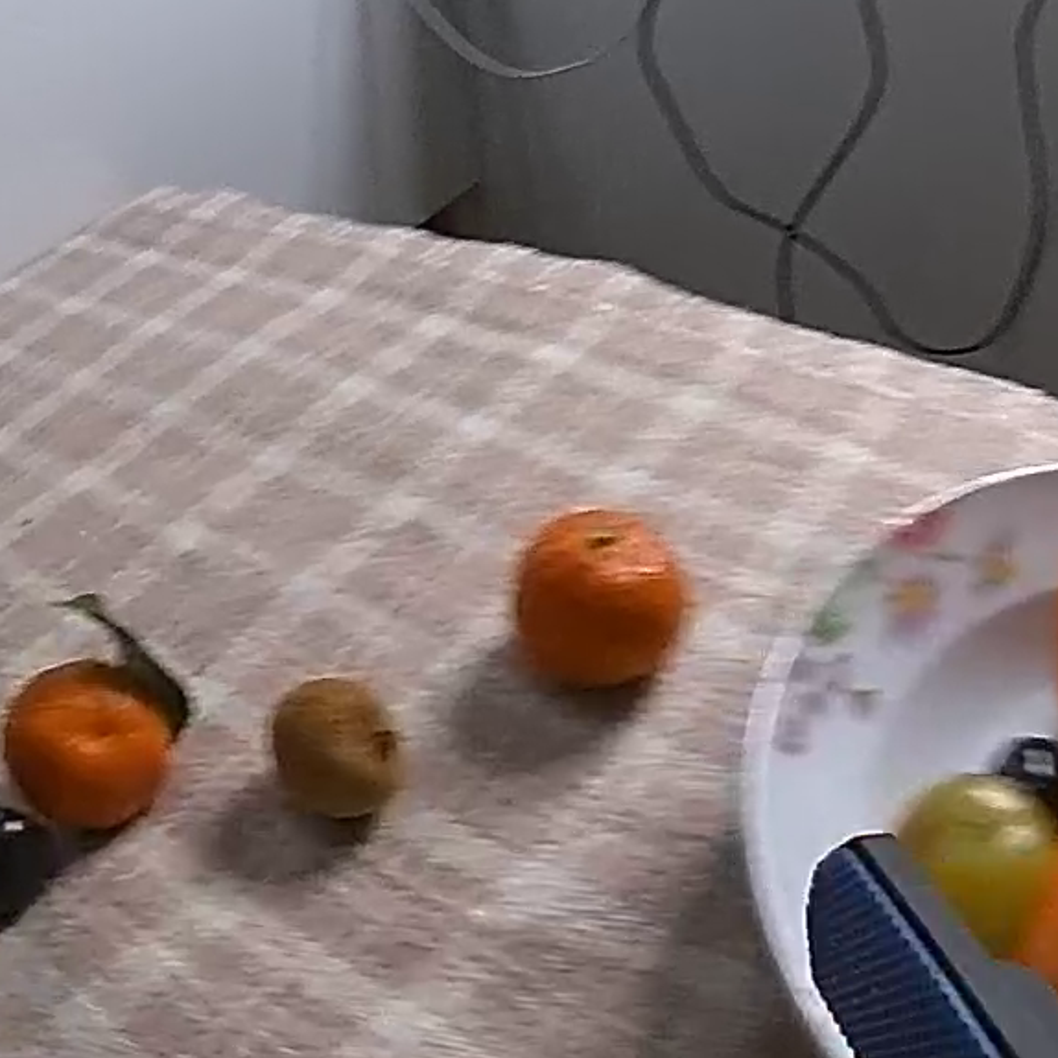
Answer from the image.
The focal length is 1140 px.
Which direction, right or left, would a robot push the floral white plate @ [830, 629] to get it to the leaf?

Left.

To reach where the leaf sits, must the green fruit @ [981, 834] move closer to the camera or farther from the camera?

Farther.

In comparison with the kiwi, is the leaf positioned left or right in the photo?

Left.

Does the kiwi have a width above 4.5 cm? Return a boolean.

False

